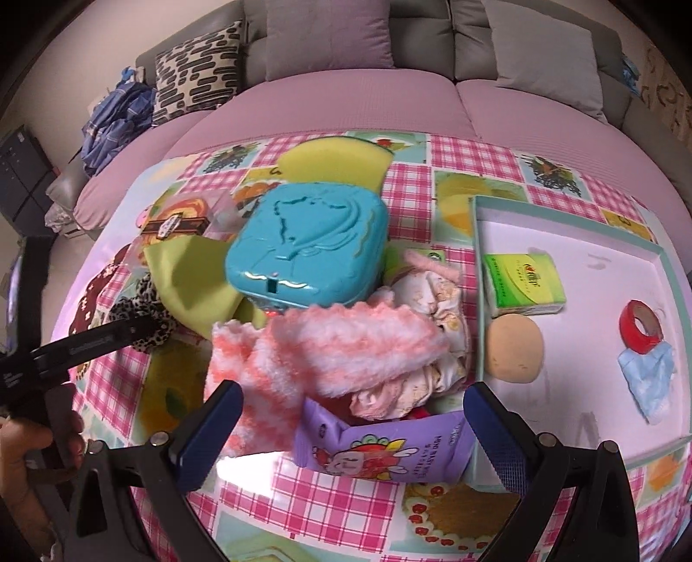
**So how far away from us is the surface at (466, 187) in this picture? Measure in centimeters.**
25.5 cm

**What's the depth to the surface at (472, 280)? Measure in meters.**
0.202 m

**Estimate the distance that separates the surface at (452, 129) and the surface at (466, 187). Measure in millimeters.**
202 mm

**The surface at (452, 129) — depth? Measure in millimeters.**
358 mm

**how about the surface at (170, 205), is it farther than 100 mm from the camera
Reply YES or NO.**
YES

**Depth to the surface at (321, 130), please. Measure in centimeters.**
36.8 cm

